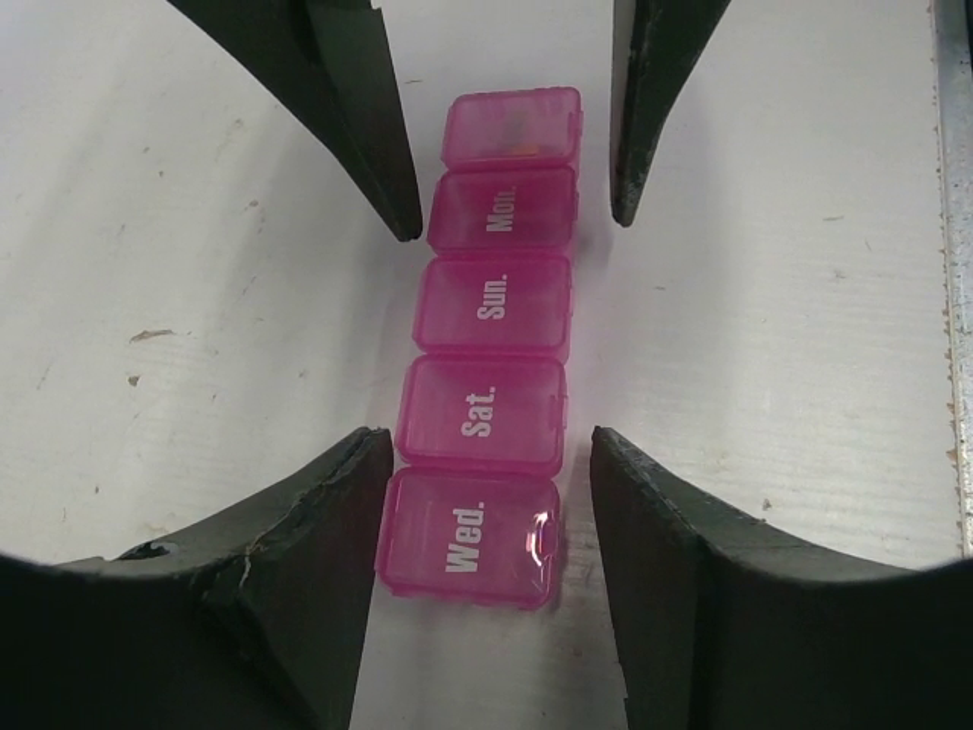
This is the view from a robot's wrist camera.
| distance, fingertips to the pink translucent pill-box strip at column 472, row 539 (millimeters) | 28 |
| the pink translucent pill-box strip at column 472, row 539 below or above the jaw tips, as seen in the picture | below |
